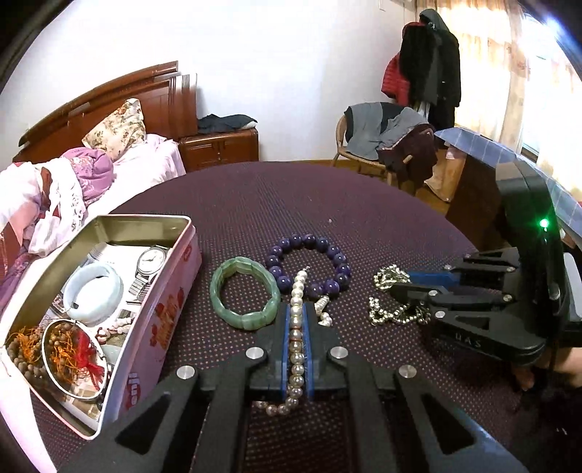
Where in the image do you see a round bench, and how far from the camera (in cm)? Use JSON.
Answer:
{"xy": [364, 204], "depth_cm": 30.9}

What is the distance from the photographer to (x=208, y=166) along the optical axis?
1.351 m

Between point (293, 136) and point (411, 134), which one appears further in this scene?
point (293, 136)

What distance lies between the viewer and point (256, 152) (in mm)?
1389

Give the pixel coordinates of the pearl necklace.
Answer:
(297, 309)

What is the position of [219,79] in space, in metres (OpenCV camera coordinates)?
(-0.560, -1.310, 1.269)

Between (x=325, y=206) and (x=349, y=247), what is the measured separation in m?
0.085

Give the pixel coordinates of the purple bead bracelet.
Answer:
(309, 266)

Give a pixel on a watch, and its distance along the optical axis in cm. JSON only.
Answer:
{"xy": [149, 260], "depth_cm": 18.7}

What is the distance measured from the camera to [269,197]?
314mm

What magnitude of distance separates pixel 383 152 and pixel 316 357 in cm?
138.4

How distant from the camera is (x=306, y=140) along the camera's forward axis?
6.064 ft

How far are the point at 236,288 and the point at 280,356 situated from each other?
0.403 feet

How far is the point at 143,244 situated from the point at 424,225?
1.189 feet

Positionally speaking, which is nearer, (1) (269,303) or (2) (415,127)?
(1) (269,303)

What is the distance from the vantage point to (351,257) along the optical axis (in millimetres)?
227

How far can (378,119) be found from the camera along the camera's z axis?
4.065 ft

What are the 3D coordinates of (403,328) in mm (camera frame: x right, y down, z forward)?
(92, 64, 163)

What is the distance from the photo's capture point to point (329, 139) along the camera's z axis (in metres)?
1.895

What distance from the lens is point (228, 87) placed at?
1340 millimetres

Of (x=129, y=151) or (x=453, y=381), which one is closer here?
(x=453, y=381)

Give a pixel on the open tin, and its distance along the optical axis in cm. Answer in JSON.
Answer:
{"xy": [160, 313], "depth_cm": 13.2}
